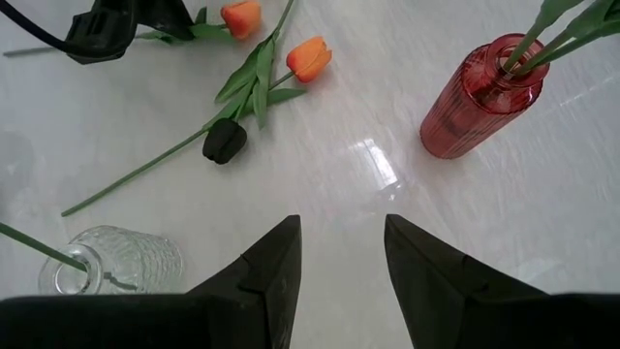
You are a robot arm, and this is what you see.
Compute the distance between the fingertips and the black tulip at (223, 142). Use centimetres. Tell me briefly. 21.2 centimeters, roughly.
